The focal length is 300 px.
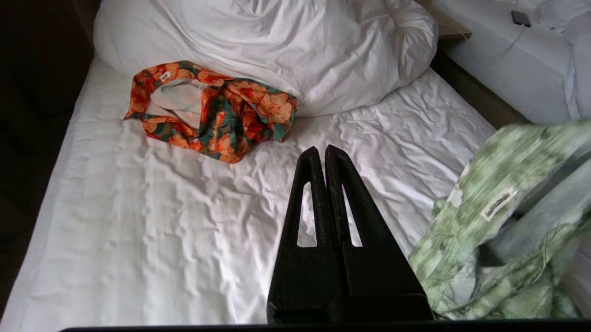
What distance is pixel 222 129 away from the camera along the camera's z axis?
70.5cm

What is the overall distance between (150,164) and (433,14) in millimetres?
1668

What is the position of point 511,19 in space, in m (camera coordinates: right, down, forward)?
(1.030, -0.721, 1.395)

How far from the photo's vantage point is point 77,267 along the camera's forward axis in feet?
1.750

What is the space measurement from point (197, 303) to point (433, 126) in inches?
28.98

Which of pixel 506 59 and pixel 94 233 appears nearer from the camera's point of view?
pixel 94 233

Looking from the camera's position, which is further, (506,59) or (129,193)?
(506,59)

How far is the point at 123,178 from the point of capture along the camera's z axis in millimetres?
672

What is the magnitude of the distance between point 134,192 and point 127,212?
5.4 cm

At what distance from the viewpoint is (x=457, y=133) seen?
0.816m

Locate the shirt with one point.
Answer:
[503,208]

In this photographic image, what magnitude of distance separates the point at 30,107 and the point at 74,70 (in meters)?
0.267

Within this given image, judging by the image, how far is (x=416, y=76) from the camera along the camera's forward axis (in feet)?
3.158

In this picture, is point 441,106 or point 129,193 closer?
point 129,193

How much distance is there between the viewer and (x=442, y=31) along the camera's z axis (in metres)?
1.491

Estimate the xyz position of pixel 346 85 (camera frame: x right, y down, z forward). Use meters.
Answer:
(0.142, -0.230, 0.809)

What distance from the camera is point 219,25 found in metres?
0.753

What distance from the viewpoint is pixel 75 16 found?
1021mm
